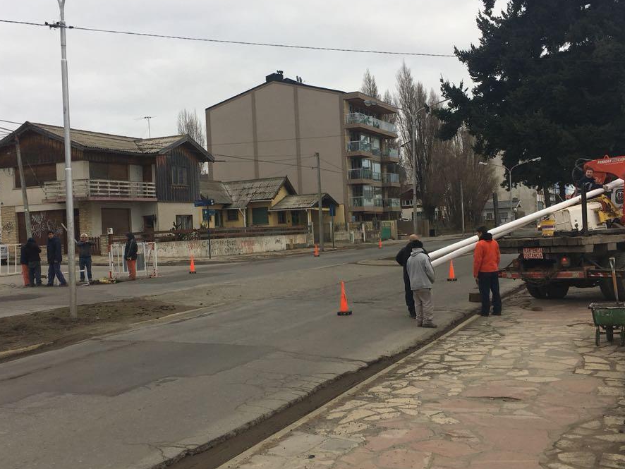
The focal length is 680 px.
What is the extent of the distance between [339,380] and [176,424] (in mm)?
2535

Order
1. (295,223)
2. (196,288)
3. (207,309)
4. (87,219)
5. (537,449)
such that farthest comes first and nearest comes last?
(295,223) → (87,219) → (196,288) → (207,309) → (537,449)

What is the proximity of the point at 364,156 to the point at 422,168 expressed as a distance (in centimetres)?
665

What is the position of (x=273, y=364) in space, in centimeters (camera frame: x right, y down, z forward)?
(-54, 178, 928)

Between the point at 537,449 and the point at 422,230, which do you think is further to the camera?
the point at 422,230

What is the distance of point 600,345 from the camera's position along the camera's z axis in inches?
380

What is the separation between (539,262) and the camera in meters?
14.2

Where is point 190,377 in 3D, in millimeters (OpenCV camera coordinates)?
(-1543, 1814, 8551)

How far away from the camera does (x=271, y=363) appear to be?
9.31m

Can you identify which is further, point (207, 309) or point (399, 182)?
point (399, 182)

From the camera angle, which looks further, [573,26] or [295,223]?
[295,223]

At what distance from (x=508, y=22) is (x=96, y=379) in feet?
90.1

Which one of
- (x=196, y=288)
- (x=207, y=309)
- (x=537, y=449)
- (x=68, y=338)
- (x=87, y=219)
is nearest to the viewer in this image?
(x=537, y=449)

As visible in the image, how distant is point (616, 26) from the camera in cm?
2706

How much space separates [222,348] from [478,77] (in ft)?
80.9

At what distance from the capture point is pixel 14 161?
45232mm

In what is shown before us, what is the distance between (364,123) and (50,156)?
3027 centimetres

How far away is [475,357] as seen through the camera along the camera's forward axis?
30.7 feet

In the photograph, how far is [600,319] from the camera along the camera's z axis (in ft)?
30.7

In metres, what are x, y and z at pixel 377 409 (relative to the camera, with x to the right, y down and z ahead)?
(0.65, 1.76, 6.84)

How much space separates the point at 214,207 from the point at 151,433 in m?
51.3

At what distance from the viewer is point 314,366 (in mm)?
9117

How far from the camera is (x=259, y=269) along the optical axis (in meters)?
27.3
